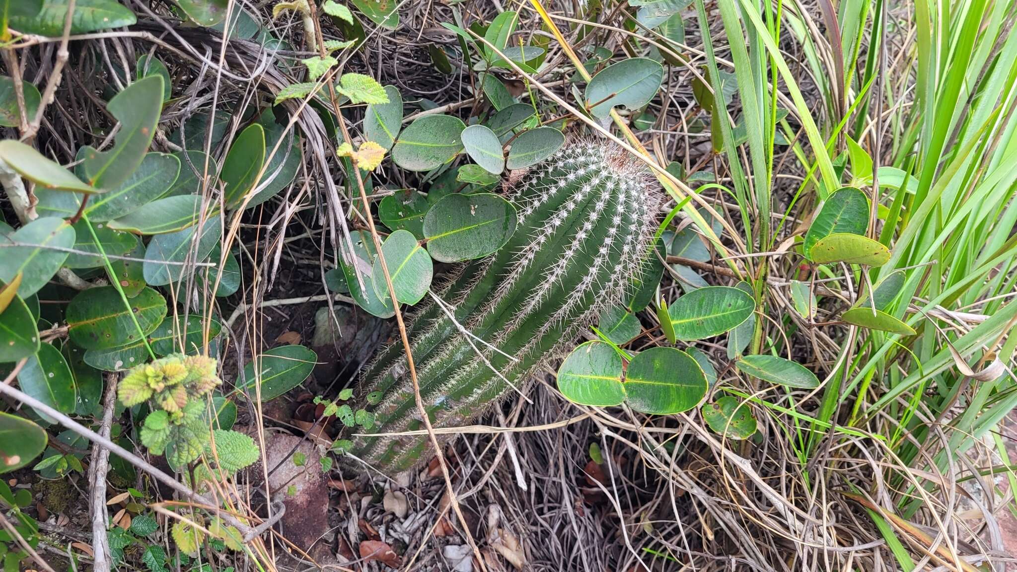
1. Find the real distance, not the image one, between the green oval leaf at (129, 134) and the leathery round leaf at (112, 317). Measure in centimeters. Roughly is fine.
19
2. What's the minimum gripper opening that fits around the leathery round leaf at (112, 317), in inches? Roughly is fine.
2
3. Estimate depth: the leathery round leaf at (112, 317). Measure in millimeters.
582
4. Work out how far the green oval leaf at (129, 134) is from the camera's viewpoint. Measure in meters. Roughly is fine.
0.46
